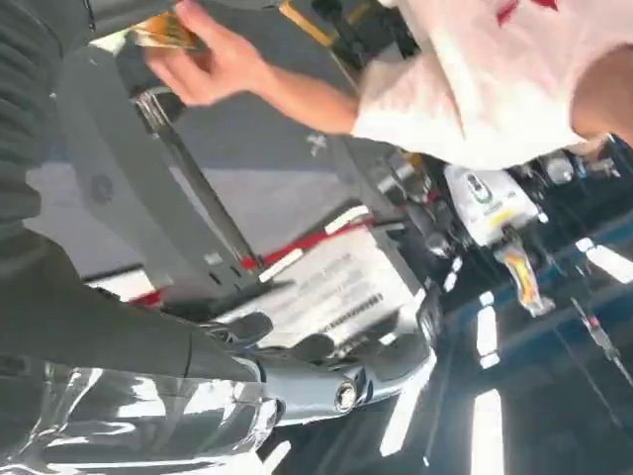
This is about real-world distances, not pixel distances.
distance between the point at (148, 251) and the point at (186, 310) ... 0.21m
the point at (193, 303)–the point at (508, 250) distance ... 1.34m
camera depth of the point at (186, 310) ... 1.20m
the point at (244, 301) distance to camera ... 1.21m
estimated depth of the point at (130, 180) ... 1.23m
